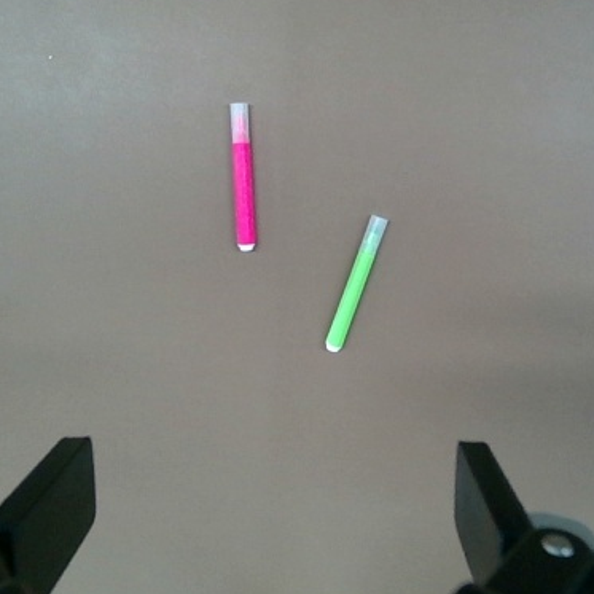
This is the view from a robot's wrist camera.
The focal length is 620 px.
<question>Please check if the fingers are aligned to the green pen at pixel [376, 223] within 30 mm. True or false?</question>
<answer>false</answer>
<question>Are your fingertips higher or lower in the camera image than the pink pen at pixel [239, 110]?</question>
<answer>lower</answer>
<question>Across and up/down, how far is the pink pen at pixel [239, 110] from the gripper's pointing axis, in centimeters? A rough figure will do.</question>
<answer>left by 6 cm and up by 12 cm</answer>
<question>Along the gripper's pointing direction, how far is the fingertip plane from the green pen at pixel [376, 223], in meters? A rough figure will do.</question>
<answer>roughly 0.40 m</answer>
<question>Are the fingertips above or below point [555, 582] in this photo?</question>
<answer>above</answer>
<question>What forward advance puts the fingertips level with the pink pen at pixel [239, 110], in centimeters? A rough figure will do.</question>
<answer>roughly 40 cm</answer>
